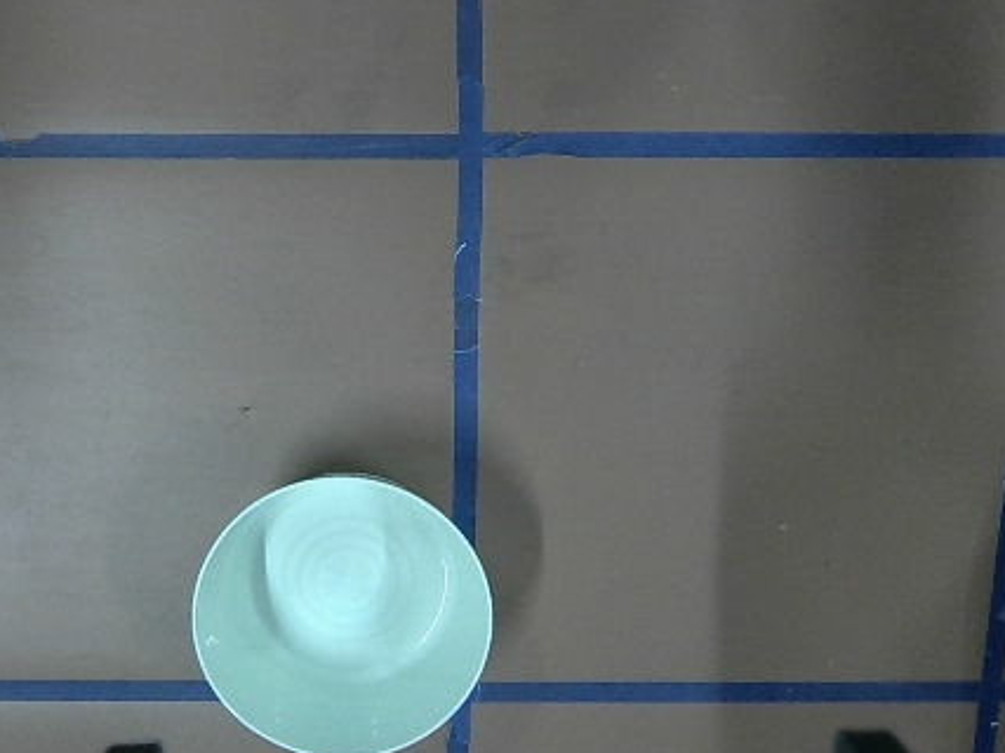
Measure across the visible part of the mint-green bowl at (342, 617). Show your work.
Actual span ≈ 12.1 cm
Edge pixels: (238, 514), (446, 722)
Span in the image = √((446 − 238)² + (722 − 514)²) = 294 px
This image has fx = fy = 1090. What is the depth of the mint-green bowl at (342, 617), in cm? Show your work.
Distance from the camera = focal length × actual span / span in the image = 1090 × 12.1 / 294 = 44.9 cm
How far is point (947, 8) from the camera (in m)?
0.432
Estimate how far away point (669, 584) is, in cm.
47.8
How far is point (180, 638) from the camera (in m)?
0.483
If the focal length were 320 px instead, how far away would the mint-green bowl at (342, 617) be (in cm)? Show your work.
Distance from the camera = focal length × actual span / span in the image = 320 × 12.1 / 294 = 13.2 cm
